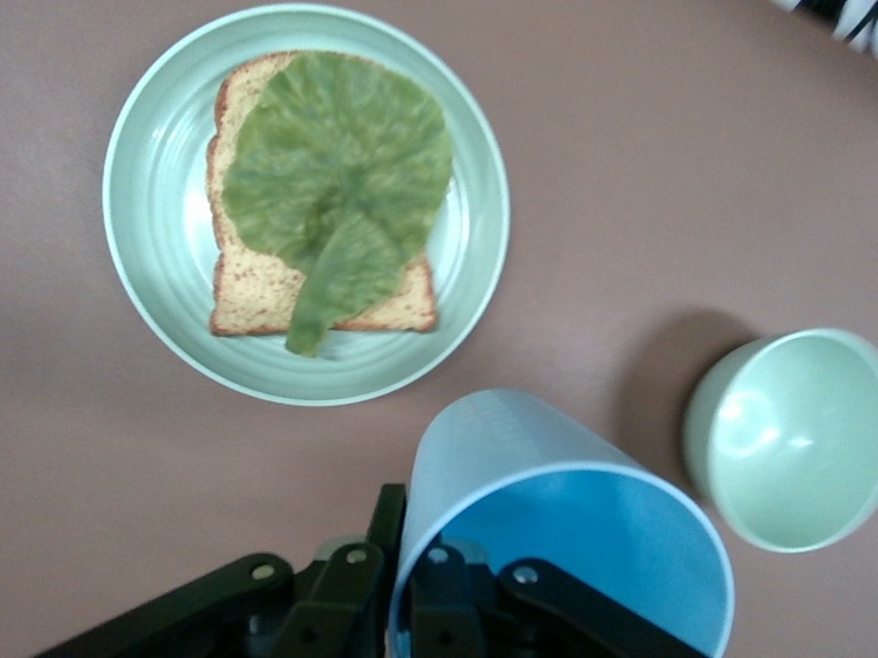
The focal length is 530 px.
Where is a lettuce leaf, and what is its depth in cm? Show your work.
Location: (339, 174)
Edge pixels: (230, 166), (424, 243)
Size in pixels = sqrt((424 - 230)**2 + (243 - 166)**2) = 209 px
Actual size ~ 10.1 cm
Depth = focal length * actual size / size in pixels = 530 * 10.1 / 209 = 25.6 cm
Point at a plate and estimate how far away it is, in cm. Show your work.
Location: (157, 213)
Edge pixels: (103, 204), (508, 204)
Size in pixels = 508 - 103 = 405 px
Actual size ~ 19.9 cm
Depth = focal length * actual size / size in pixels = 530 * 19.9 / 405 = 26.0 cm
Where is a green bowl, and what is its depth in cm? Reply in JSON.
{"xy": [782, 417], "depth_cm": 35.6}
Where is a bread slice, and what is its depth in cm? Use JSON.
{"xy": [257, 288], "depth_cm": 26.6}
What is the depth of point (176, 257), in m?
0.269
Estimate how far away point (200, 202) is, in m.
0.271
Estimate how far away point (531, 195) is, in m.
0.318
